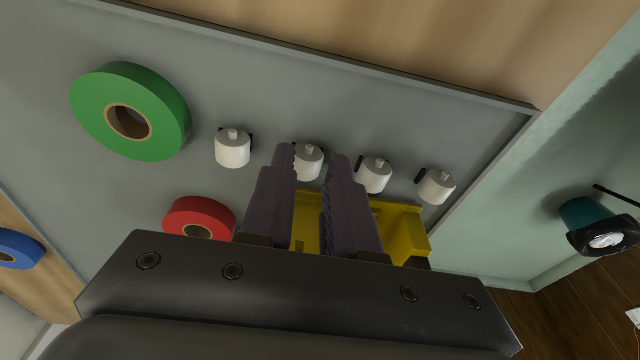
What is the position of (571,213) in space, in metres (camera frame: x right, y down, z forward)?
(1.408, 0.188, 1.435)

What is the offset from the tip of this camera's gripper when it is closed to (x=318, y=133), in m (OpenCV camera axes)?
(0.005, -0.028, 0.041)

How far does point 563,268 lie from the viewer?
1.914 metres

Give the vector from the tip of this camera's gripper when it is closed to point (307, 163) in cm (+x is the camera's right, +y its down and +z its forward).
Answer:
(-0.3, -0.5, 3.0)

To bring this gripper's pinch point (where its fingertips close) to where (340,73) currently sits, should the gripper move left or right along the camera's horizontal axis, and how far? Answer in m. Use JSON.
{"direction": "right", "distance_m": 0.019}

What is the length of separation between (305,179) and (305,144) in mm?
27

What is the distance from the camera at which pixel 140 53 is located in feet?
0.516

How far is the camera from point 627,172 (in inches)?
52.27

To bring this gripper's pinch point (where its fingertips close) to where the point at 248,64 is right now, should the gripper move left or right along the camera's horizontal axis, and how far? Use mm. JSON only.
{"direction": "left", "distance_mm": 38}

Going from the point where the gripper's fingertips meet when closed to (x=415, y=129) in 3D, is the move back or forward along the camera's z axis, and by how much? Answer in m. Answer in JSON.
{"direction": "forward", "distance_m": 0.037}

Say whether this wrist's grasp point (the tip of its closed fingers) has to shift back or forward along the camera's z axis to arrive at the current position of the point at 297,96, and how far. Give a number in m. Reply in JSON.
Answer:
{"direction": "forward", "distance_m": 0.021}

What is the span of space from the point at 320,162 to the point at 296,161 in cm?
1.8

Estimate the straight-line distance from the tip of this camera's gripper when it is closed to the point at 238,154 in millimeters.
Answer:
59

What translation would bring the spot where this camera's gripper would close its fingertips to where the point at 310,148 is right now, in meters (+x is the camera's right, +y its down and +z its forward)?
(0.000, -0.016, 0.032)

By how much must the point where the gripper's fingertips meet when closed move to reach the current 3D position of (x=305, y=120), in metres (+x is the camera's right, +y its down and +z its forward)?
(-0.004, -0.037, 0.034)

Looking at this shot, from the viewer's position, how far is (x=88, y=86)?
15.2 cm

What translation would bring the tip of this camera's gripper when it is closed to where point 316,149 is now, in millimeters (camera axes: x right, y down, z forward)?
(4, -17, 42)

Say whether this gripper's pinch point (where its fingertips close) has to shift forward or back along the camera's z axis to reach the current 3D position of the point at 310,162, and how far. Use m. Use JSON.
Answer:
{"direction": "forward", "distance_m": 0.030}

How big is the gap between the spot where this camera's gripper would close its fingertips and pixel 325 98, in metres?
0.054

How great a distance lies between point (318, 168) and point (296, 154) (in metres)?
0.020
